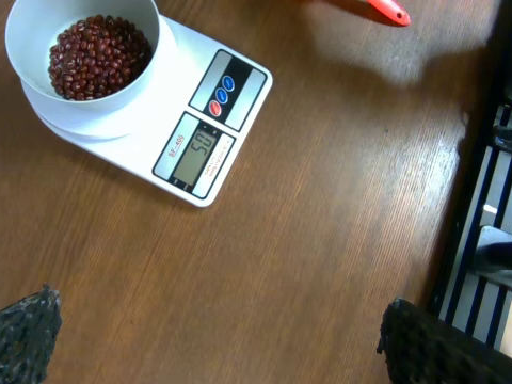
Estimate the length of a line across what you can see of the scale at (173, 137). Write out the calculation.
True size ≈ 15.3 cm
Edge pixels: (108, 161), (178, 23)
Size in pixels = √((178 − 108)² + (161 − 23)²) = 155 px
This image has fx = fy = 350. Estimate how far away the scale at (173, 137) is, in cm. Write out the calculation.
Depth = focal length × true size / size in pixels = 350 × 15.3 / 155 = 34.5 cm
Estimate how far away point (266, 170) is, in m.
0.344
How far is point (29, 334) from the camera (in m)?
0.080
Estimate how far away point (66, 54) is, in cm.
30.4
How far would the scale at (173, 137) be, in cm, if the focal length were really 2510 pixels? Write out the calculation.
Depth = focal length × true size / size in pixels = 2510 × 15.3 / 155 = 247.8 cm
